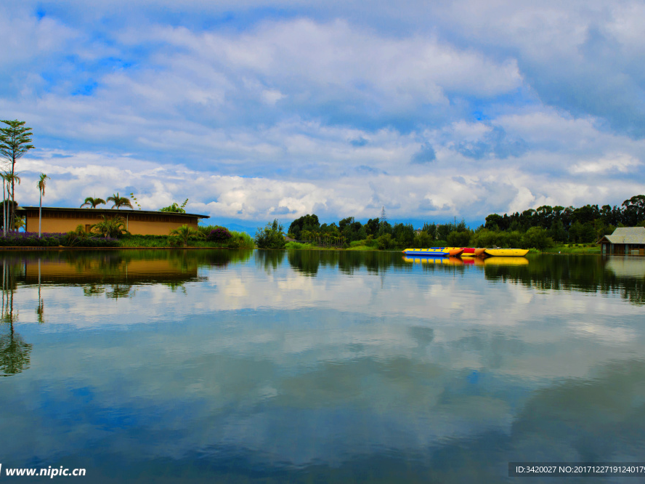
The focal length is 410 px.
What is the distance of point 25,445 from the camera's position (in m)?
3.00

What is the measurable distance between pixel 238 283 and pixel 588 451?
11.1m

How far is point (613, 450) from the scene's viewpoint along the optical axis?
10.7ft

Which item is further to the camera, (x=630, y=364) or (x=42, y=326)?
(x=42, y=326)

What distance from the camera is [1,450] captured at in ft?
9.64

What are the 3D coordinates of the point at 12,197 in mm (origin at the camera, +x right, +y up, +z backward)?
(-30535, 4382, -39158)

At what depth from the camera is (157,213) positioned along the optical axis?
4868cm

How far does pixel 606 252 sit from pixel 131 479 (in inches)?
2595

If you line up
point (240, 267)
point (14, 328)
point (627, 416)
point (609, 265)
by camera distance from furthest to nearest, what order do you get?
point (609, 265) → point (240, 267) → point (14, 328) → point (627, 416)

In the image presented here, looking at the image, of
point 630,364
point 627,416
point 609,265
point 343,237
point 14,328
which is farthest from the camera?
point 343,237

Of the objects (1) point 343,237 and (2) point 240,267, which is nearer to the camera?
(2) point 240,267

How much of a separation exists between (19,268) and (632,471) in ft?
65.4

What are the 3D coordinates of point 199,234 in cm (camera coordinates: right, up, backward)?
(-1522, 92, -5005)

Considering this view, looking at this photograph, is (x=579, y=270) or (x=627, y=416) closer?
(x=627, y=416)

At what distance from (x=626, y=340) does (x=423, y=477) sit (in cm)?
554

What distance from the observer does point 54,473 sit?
109 inches

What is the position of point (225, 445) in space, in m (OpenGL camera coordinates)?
(-0.74, -1.54, -3.09)

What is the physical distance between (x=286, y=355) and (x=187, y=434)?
86.1 inches

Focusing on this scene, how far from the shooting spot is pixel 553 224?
250ft

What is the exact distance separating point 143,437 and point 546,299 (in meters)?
10.7

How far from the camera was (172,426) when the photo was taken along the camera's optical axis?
10.9 feet

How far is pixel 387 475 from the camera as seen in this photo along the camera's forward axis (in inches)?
111

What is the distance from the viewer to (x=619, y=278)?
17.9 meters
